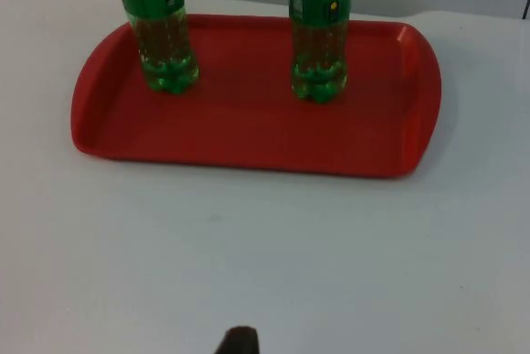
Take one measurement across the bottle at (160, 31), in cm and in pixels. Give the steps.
True span ≈ 5.3 cm
Edge pixels: (136, 37), (187, 25)
Apparent span = √((187 − 136)² + (37 − 25)²) = 52 px
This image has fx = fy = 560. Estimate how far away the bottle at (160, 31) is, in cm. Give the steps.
Distance from the camera = focal length × true span ÷ apparent span = 560 × 5.3 ÷ 52 = 57.1 cm
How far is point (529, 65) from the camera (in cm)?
63.8
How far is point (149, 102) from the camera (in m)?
0.616
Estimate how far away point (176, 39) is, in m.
0.582
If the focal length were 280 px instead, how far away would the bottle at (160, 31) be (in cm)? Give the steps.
Distance from the camera = focal length × true span ÷ apparent span = 280 × 5.3 ÷ 52 = 28.5 cm
